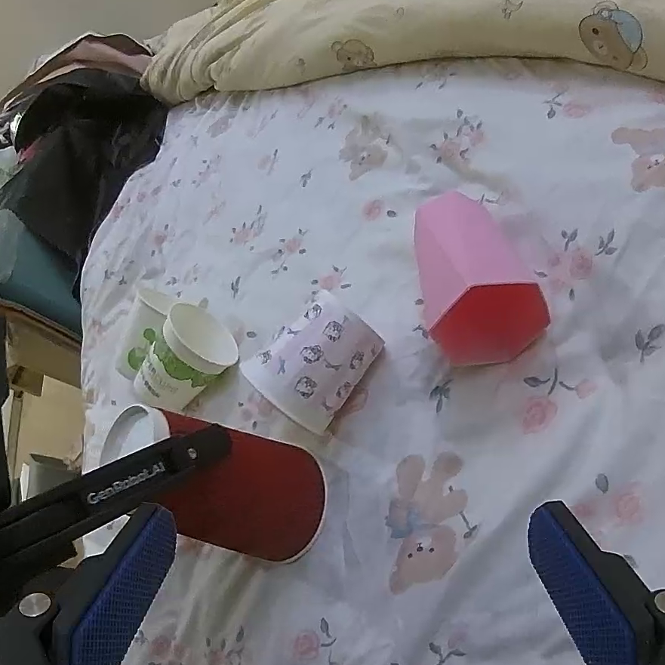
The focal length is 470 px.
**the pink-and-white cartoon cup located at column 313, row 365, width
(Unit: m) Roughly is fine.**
0.07 m

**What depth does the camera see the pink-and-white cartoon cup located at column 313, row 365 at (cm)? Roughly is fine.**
27 cm

